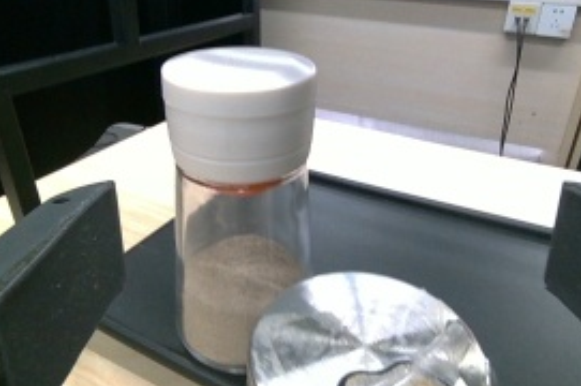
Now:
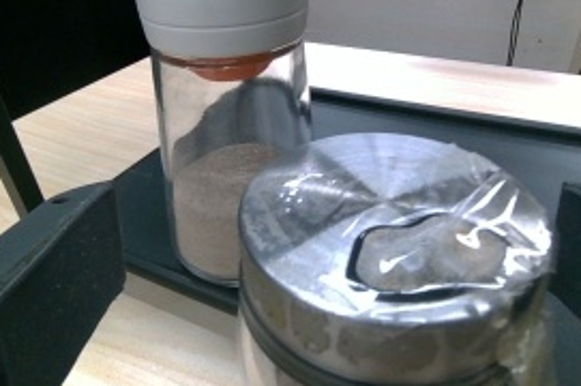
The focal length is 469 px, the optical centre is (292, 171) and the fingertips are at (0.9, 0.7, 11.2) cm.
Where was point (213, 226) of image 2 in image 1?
[217, 319]
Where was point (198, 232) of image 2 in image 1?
[203, 323]
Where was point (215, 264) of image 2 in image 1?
[216, 353]
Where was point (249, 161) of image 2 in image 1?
[252, 254]
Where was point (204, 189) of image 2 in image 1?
[210, 281]
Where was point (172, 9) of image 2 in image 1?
[199, 144]
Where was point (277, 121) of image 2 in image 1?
[279, 222]
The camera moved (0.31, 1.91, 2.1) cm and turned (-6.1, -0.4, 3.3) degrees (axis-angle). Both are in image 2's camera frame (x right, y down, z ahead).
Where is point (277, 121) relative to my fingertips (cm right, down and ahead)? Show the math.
Match in image 1: (279, 222)
Lens distortion: small
Corrected for the turn = (279, 222) rotated by (6.1, 0.4, -3.3) degrees = (284, 172)
Parallax in y = 172 − 121 = 51 px
Pixels from centre = 172 − 171 = 1 px
Depth = (focal length × move down − pixels from centre × move ahead) / parallax = (469 × 1.91 − 1 × 2.1) / 51 = (895.79 − 2.1) / 51 = 893.69 / 51 = 17.5 cm
Right of the camera = (x − centre x) × depth / focal length = (277 − 292) × 17.5 / 469 = -0.6 cm
Down from the camera = (y − centre y) × depth / focal length = (121 − 171) × 17.5 / 469 = -1.9 cm
From the fingertips = (right, down, depth) − fingertips = (-0.6, -1.9, 17.5) − (0.9, 0.7, 11.2) = (-1.5, -2.6, 6.3) cm
Would the fingertips close on that exact spot? no
